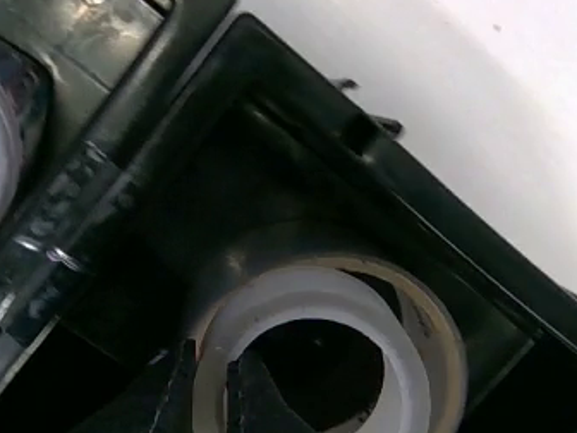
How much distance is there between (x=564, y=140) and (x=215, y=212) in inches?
4.74

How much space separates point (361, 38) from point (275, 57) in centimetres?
8.9

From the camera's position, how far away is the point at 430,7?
0.224 metres

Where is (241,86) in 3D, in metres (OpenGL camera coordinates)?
(-0.010, 0.026, -0.141)

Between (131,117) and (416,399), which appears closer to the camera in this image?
(131,117)

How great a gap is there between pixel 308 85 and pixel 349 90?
0.085 metres

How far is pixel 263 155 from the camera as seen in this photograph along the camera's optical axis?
0.726 feet

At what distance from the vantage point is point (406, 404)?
0.161 meters

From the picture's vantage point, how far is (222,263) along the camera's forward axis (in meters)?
0.201

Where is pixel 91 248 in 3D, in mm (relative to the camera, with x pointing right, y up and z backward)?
(-42, -7, -142)

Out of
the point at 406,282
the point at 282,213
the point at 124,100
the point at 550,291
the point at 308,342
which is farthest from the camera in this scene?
the point at 282,213

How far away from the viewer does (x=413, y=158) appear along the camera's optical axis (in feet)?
0.491

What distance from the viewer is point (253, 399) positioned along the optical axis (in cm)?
10.5

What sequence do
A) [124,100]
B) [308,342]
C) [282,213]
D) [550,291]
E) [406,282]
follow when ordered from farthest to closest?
[282,213], [308,342], [406,282], [550,291], [124,100]

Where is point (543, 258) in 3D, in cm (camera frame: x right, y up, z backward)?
(9.0, -1.5, -24.5)

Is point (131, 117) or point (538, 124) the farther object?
point (538, 124)

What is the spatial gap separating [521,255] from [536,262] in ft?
0.311

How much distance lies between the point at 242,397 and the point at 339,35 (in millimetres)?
146

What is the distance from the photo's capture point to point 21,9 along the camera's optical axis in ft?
0.668

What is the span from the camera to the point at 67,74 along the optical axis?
0.208m

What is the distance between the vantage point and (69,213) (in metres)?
0.140

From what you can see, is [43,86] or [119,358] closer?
[43,86]
